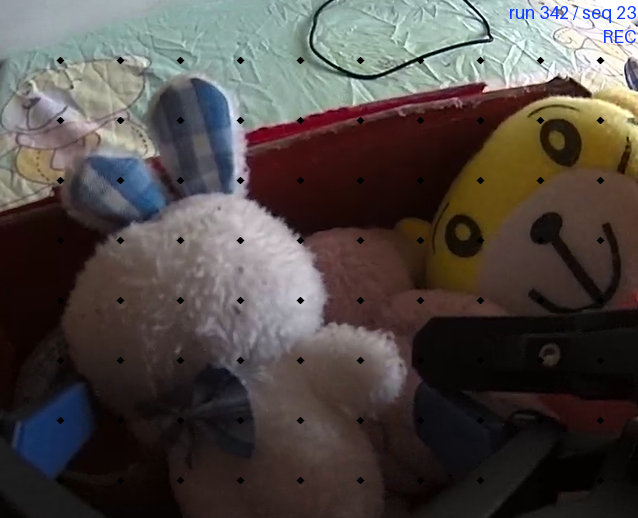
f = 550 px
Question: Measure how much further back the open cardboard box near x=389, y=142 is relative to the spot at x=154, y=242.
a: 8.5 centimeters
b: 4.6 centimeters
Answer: a

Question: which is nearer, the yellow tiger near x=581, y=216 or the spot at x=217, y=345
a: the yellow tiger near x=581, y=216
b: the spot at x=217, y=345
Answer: b

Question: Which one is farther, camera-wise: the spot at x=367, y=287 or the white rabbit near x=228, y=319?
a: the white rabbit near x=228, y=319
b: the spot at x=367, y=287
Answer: b

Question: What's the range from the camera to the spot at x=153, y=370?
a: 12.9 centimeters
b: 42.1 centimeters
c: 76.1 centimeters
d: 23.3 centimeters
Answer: a

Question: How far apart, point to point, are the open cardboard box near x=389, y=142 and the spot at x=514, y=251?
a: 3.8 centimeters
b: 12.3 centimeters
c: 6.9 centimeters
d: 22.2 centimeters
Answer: c

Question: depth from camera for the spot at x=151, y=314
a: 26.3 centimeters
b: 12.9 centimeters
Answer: b

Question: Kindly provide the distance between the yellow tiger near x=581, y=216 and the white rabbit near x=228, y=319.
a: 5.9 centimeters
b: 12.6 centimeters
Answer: b

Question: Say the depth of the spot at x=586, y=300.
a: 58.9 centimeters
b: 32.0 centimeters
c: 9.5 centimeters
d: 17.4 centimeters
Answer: d

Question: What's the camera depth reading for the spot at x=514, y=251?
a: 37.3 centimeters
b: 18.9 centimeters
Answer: b

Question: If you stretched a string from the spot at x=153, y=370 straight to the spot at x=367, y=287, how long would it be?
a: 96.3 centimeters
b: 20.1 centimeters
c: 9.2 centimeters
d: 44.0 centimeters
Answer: c

